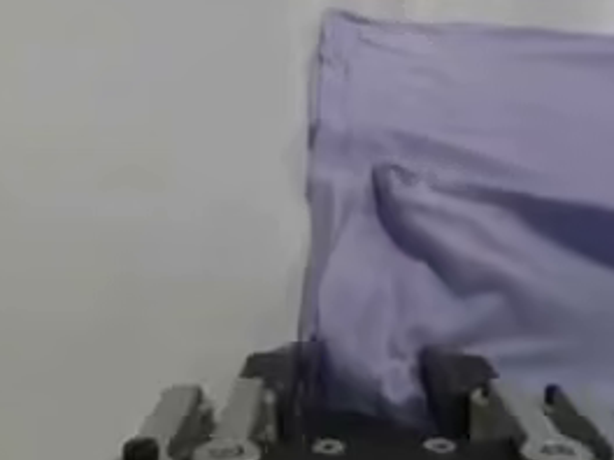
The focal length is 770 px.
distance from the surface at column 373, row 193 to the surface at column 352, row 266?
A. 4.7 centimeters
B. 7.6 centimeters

A

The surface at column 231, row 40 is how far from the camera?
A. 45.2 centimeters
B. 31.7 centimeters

A

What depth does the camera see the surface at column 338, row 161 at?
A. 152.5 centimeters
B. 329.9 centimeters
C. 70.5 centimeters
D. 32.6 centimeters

D

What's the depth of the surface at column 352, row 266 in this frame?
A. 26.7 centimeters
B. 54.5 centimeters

A

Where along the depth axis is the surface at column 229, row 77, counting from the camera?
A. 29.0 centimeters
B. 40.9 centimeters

B

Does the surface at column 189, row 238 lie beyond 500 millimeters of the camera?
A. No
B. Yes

A

